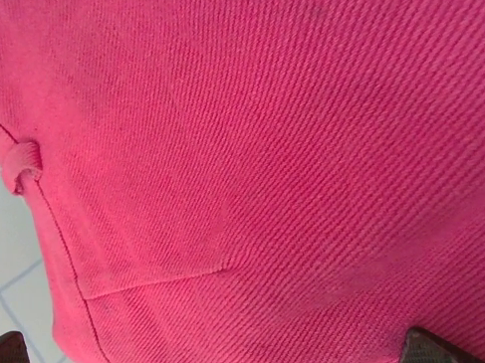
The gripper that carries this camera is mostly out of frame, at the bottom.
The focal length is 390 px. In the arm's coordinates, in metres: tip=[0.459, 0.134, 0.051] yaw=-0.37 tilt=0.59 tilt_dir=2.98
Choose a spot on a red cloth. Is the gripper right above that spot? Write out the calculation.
Red cloth: pixel (274, 181)
Where the gripper would land: (234, 325)
Offset right in the image ≈ 0.003 m
Offset up in the image ≈ 0.039 m
Image right, in the arm's axes = (cos(yaw), sin(yaw)) = (cos(-0.37), sin(-0.37)) = (0.932, -0.362)
Image up, in the arm's axes = (-sin(yaw), cos(yaw)) = (0.362, 0.932)
Move = offset right * image right + offset up * image up = 0.003 * (0.932, -0.362) + 0.039 * (0.362, 0.932) = (0.017, 0.035) m
Target = tip + move = (0.459, 0.134) + (0.017, 0.035) = (0.476, 0.169) m
Length of the move = sqrt(0.017^2 + 0.035^2) = 0.039 m
Lined up (within 0.02 m)? 0.039 >= 0.02, so no
